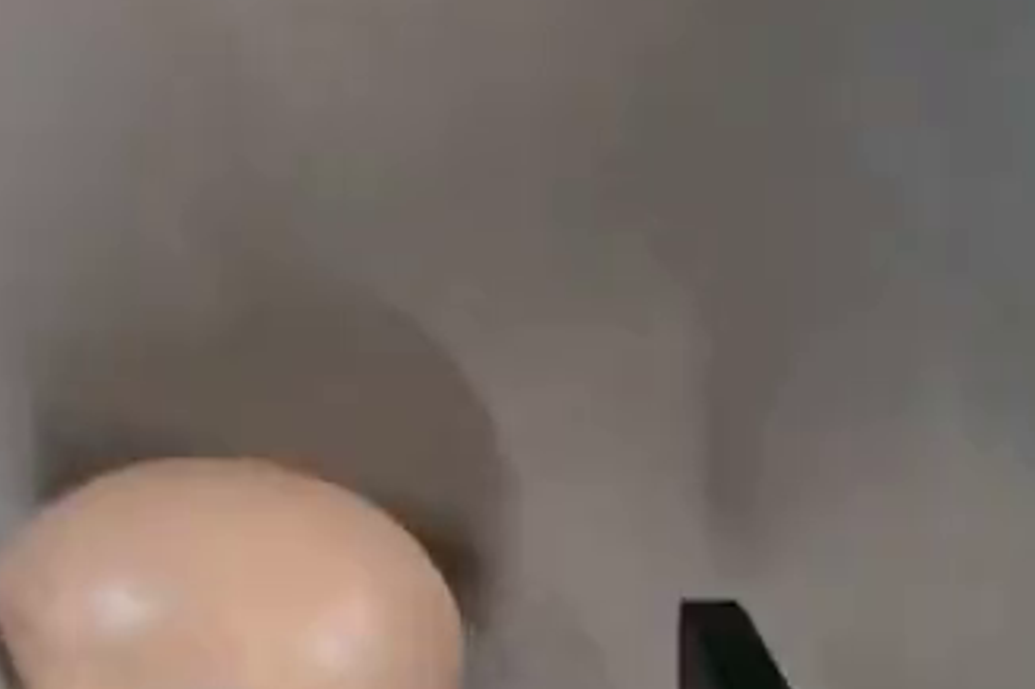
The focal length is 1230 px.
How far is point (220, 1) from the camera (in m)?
0.175
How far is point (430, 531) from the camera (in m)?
0.173
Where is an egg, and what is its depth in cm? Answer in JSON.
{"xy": [227, 630], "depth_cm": 14.1}
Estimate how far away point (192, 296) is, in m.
0.174
